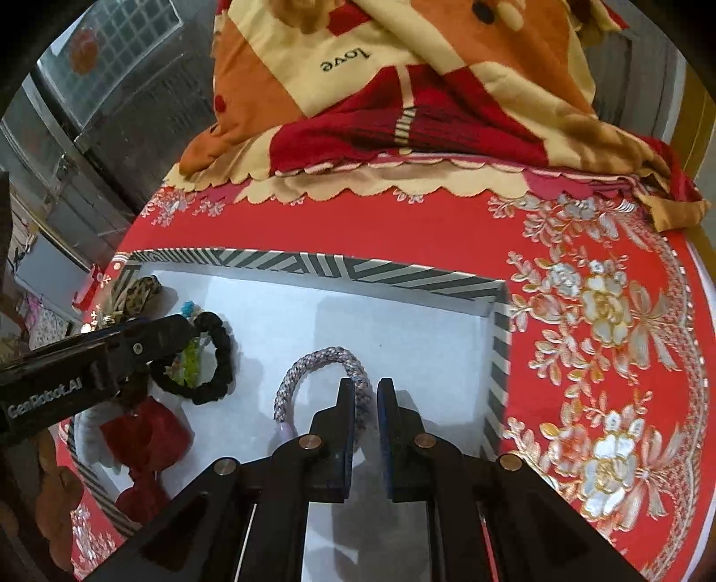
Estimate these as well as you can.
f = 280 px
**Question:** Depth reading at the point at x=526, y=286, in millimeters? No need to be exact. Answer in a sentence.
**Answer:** It's about 152 millimeters away.

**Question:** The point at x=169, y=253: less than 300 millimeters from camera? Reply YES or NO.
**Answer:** YES

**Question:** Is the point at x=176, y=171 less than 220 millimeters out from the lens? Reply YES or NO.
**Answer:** NO

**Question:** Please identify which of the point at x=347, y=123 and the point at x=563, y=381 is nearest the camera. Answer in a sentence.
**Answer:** The closer one is the point at x=563, y=381.

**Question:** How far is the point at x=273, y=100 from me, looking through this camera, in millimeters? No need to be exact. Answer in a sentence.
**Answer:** Its depth is about 249 millimeters.

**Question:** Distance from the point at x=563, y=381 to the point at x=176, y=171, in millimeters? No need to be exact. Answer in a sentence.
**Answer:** It's about 550 millimeters.

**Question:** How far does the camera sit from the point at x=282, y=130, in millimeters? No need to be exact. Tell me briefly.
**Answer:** 239 millimeters or so.

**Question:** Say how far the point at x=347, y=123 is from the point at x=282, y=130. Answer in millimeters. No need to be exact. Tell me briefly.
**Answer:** About 74 millimeters apart.

